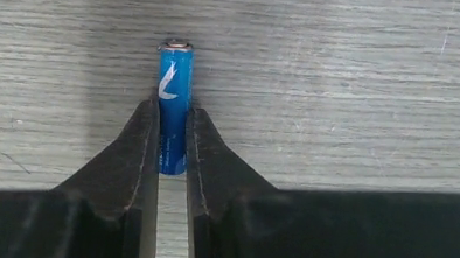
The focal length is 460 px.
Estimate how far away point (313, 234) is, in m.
0.033
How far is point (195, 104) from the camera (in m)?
0.151
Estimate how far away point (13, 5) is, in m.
0.143
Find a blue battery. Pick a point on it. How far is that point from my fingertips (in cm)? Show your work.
Where the fingertips would meet: pixel (172, 116), depth: about 14.9 cm
Blue battery: pixel (175, 53), depth: about 13.8 cm
Forward = object depth - fingertip depth = 13.8 - 14.9 = -1.1 cm
Right of the fingertips: about 0.1 cm
Down from the fingertips: about -2.0 cm
Distance = sqrt(forward^2 + right^2 + down^2) = sqrt((-1.1)^2 + 0.1^2 + (-2.0)^2) = 2.3 cm
